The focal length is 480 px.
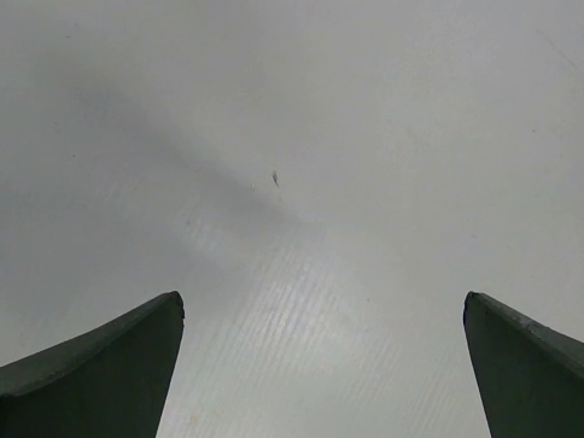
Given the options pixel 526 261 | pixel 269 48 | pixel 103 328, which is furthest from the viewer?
pixel 526 261

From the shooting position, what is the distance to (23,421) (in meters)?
0.073

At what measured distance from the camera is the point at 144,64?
0.748 ft

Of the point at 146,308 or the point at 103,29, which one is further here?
the point at 103,29

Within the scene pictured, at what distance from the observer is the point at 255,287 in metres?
0.247

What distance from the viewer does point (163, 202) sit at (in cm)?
23.2

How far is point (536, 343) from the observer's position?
9.4 cm

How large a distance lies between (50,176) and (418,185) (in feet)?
0.621

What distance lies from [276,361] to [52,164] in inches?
5.66

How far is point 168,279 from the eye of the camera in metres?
0.234

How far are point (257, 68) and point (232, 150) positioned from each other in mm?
43

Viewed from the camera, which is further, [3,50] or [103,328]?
[3,50]

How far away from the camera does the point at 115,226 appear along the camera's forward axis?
0.742 ft

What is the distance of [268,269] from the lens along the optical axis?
249mm

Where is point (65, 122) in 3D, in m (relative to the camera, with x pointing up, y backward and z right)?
(0.042, -0.219, -0.100)

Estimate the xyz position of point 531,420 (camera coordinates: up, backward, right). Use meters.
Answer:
(-0.043, -0.094, 0.051)

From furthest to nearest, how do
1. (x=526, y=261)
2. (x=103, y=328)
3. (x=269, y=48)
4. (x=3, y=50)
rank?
(x=526, y=261) > (x=269, y=48) > (x=3, y=50) > (x=103, y=328)

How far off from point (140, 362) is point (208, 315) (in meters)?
0.124

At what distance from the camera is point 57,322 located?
0.220 meters

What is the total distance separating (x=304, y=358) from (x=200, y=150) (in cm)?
12.3

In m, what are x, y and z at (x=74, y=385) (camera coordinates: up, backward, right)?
(-0.030, -0.087, -0.040)

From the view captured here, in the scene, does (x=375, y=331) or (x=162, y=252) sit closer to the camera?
(x=162, y=252)

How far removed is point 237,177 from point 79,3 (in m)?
0.102
